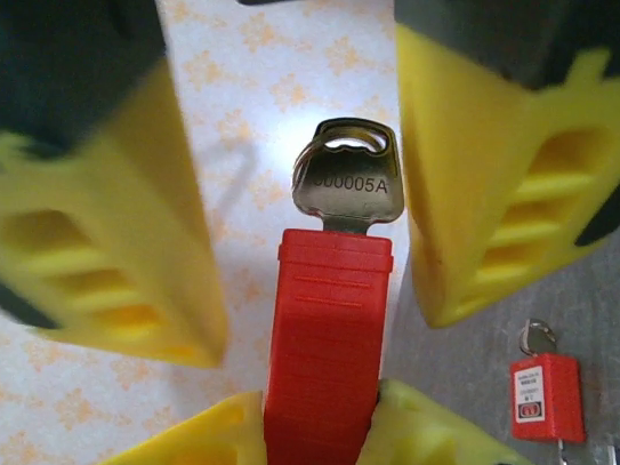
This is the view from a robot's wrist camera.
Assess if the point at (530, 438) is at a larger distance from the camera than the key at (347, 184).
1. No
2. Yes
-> 2
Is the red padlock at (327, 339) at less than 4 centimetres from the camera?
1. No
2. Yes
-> 1
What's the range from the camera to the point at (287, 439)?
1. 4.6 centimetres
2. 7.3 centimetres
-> 2
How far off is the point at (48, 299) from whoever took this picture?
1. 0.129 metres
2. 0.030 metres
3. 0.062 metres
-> 3
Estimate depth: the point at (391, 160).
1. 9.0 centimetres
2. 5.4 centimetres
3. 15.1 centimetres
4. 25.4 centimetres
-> 1
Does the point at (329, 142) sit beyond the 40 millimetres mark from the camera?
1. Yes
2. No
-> 1
